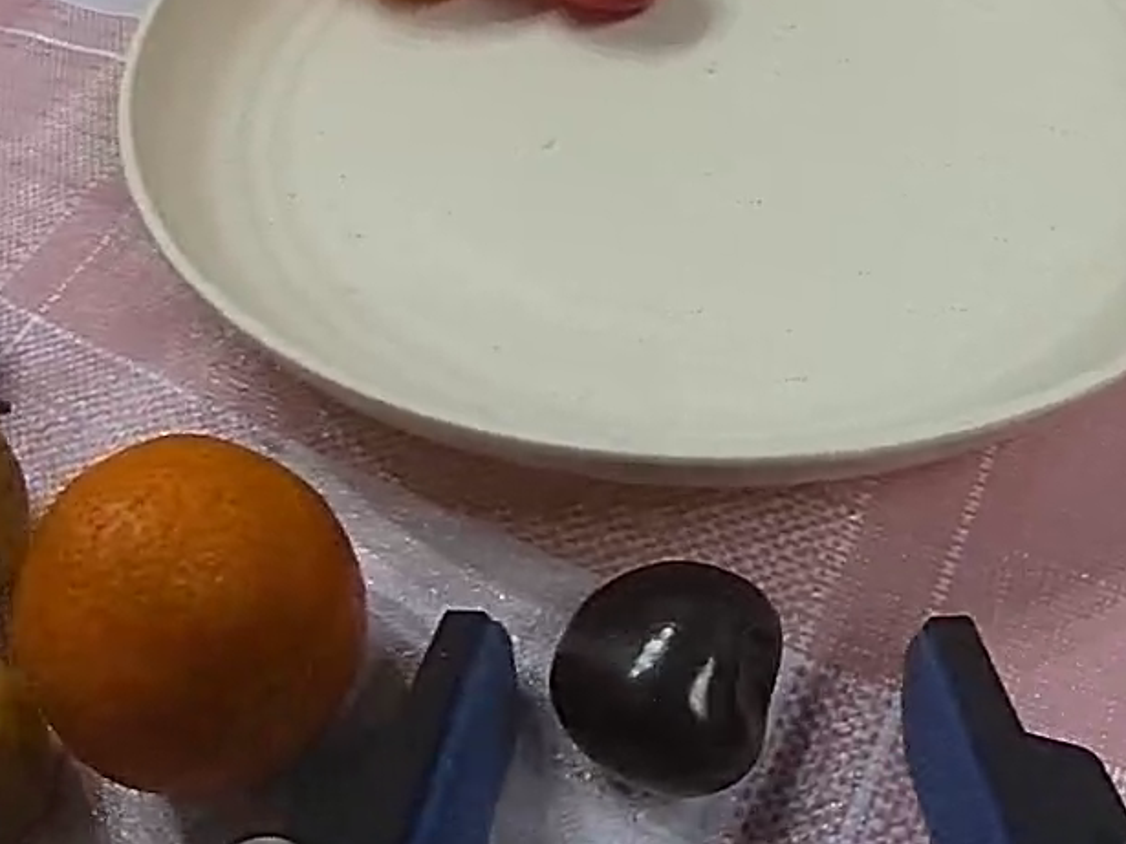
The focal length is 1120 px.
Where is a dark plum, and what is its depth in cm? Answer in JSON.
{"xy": [669, 703], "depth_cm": 11.1}
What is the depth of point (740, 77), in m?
0.20
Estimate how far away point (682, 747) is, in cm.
11.1
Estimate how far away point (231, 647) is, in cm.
10.2
